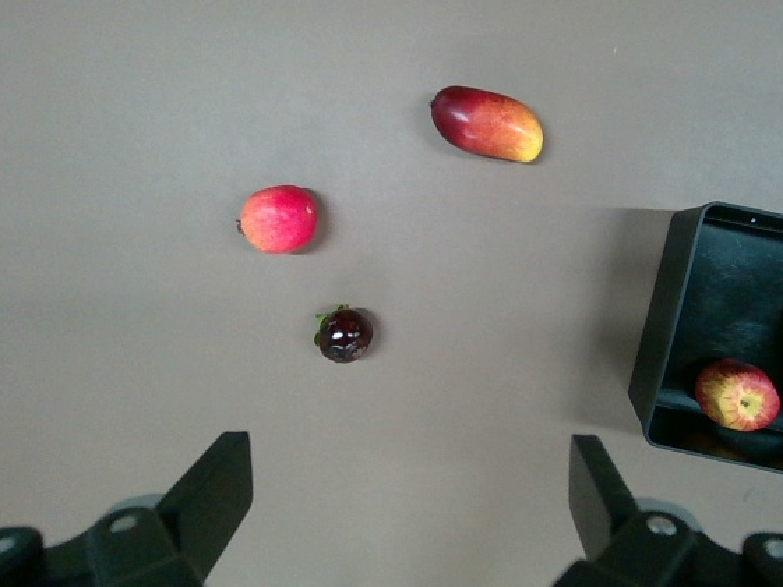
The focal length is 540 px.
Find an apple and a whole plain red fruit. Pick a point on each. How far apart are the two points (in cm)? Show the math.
Apple: pixel (736, 392), depth ~ 54.4 cm
Whole plain red fruit: pixel (279, 216), depth ~ 56.1 cm
Difference across the image ~ 50.0 cm
Depth difference = 56.1 - 54.4 = 1.7 cm
Straight-line distance = sqrt(difference across the image**2 + depth difference**2) = sqrt(50.0**2 + 1.7**2) = 50.0 cm
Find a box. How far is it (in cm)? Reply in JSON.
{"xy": [739, 265], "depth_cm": 59.3}
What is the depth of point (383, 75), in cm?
60.1
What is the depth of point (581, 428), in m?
0.630
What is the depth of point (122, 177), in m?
0.636
